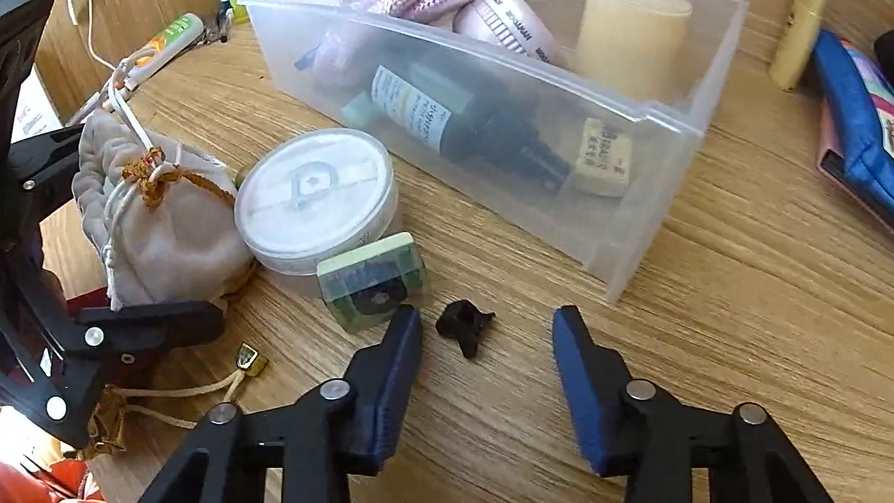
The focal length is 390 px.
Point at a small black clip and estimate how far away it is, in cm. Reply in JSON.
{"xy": [464, 318], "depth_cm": 12.4}
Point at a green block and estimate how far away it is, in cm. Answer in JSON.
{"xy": [371, 281], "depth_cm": 11.5}
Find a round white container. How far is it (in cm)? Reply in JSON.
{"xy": [316, 195], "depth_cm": 13.0}
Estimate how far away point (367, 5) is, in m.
0.136
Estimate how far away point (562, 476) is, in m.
0.096
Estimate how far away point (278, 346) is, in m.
0.122
